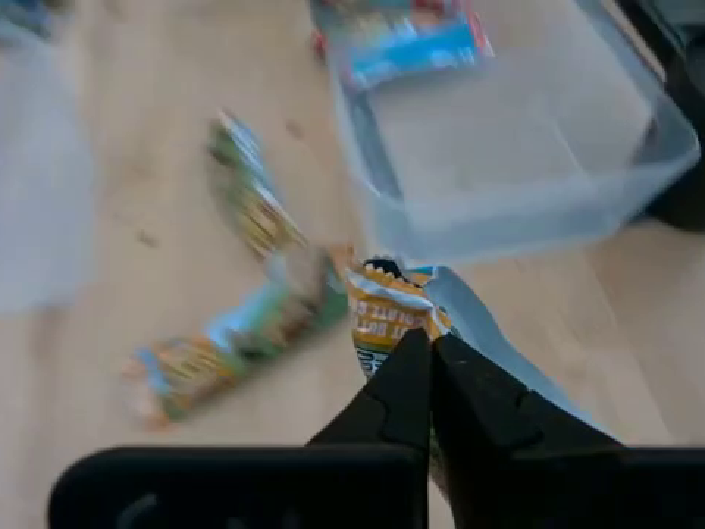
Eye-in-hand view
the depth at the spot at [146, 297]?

Around 28.7 cm

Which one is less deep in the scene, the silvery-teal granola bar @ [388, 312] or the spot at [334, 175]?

The silvery-teal granola bar @ [388, 312]

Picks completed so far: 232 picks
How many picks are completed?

232 picks

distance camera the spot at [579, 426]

Around 6.0 cm

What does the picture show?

A black gripper holds a wrapped snack bar above a light wooden surface, with more wrapped bars and a clear plastic bin nearby.

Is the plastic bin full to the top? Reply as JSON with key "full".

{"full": false}

